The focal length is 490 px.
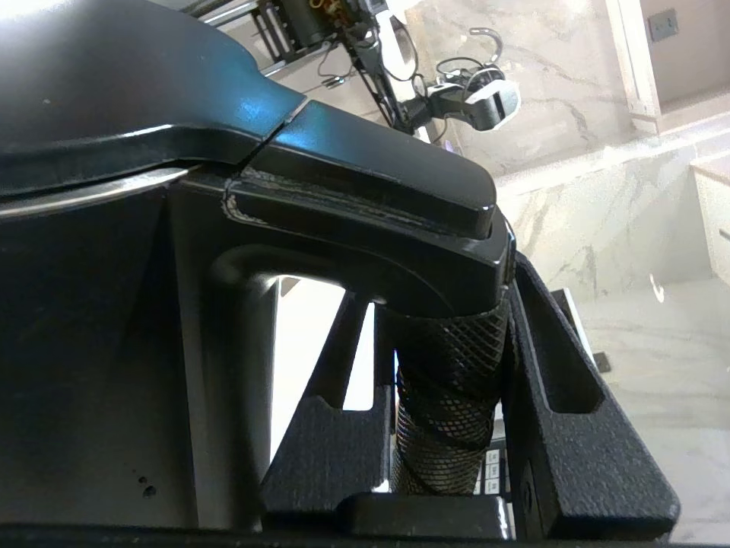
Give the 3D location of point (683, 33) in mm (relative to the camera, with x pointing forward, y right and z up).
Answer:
(1606, 1084, 818)

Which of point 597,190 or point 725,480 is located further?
point 597,190

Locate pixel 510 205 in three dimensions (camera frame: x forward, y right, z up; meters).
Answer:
(1.430, 0.429, 0.199)

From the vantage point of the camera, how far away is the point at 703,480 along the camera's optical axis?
0.760 meters

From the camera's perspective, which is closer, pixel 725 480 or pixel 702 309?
pixel 725 480

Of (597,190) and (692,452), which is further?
(597,190)

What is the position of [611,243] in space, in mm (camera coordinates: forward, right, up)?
(1375, 711, 85)

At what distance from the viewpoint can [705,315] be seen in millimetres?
1148

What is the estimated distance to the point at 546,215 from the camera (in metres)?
1.402

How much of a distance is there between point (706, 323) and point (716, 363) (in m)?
0.165

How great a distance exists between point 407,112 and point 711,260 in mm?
930

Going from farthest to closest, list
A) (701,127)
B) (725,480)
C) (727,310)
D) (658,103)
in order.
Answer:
(658,103)
(701,127)
(727,310)
(725,480)

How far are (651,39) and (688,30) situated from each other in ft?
0.393

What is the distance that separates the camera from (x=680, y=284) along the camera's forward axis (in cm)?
132.0

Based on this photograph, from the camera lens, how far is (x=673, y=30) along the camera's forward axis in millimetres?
1611

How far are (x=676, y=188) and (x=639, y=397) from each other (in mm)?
643

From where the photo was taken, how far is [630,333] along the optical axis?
3.918 feet

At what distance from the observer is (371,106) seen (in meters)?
1.305

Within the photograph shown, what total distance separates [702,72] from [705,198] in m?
0.680

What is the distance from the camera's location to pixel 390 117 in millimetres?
1248

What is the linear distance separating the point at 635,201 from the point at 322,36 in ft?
3.052

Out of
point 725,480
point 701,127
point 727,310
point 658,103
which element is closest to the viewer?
point 725,480

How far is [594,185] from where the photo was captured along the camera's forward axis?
1.345 m
